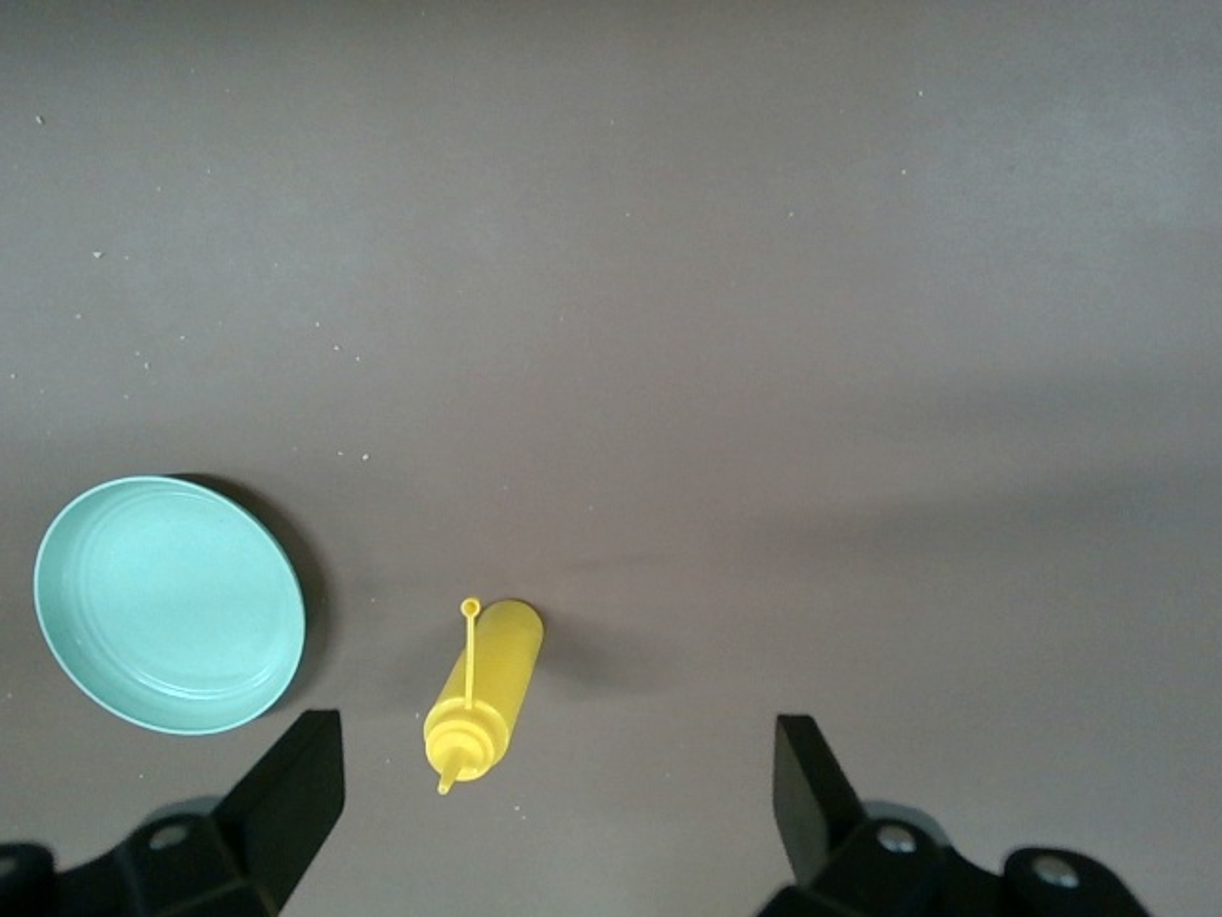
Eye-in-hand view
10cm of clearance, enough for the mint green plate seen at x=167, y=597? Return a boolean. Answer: False
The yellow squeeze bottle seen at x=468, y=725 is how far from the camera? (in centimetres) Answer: Around 26cm.
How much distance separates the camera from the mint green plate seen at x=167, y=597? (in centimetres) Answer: About 54cm.
